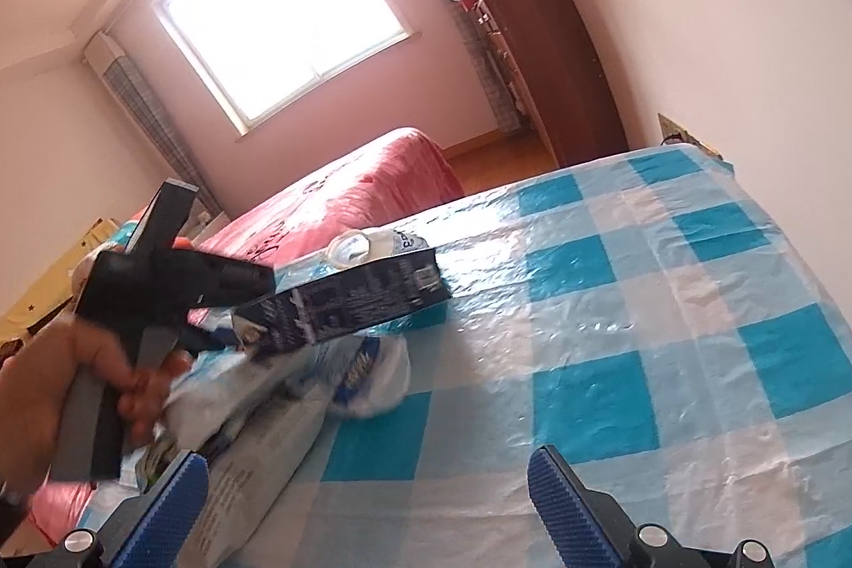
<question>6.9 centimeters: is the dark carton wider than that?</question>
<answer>Nope.</answer>
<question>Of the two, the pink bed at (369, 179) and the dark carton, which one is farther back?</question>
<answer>Checking the pink bed against the dark carton, the farther from the camera turns out to be the pink bed.</answer>
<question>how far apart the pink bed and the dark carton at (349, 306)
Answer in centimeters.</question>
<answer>The straight-line distance between the pink bed and the dark carton is 97.9 centimeters.</answer>
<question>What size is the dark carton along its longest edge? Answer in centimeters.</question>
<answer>The longest side of the dark carton is approximately 14.3 centimeters.</answer>
